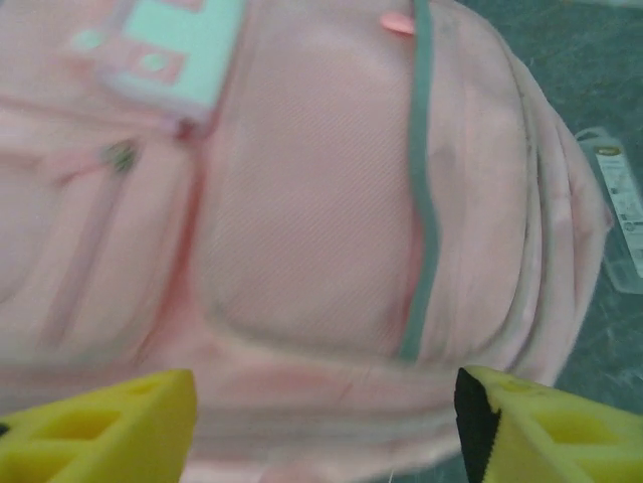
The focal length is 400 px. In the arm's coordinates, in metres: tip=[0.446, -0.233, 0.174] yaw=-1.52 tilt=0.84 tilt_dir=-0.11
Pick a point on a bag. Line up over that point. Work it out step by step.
Bag: at (568, 211)
Spot straight below the gripper: (289, 393)
Offset right in the image: about 0.156 m
Offset up in the image: about 0.096 m
Image right, in the arm's axes = (cos(yaw), sin(yaw)) = (cos(-1.52), sin(-1.52)) = (0.051, -0.999)
Image up, in the arm's axes = (-sin(yaw), cos(yaw)) = (0.999, 0.051)
Move = offset right * image right + offset up * image up = 0.156 * (0.051, -0.999) + 0.096 * (0.999, 0.051) = (0.104, -0.151) m
New position = tip + move = (0.446, -0.233) + (0.104, -0.151) = (0.550, -0.384) m
Distance to move = sqrt(0.104^2 + (-0.151)^2) = 0.183 m
Lined up before the move (within 0.02 m)? 0.183 >= 0.02, so no
